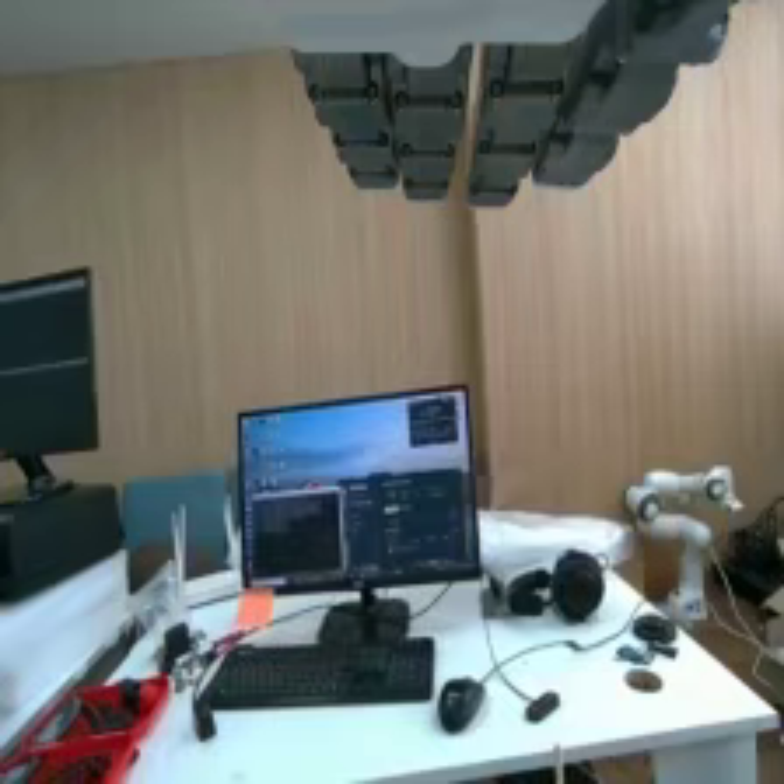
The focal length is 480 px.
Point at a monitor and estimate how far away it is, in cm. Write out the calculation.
Pixel: (369, 491)
Endpoints: (241, 500), (475, 483)
Apparent size = √((475 - 241)² + (500 - 483)²) = 235 px
Real size ≈ 54.0 cm
Depth = focal length · real size / apparent size = 480 · 54.0 / 235 = 110.3 cm
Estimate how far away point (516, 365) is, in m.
2.61
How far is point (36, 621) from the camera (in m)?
1.01
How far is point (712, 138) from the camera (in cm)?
267.0
